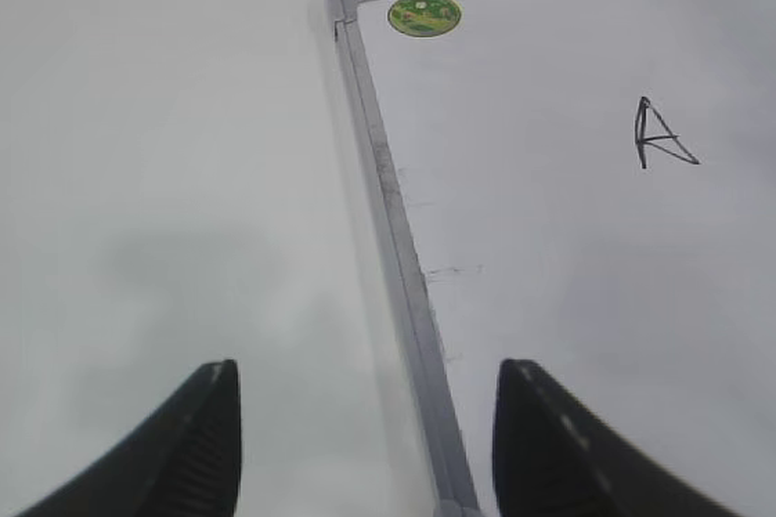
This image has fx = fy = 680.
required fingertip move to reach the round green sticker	right 4.7 cm, up 3.9 cm, forward 43.0 cm
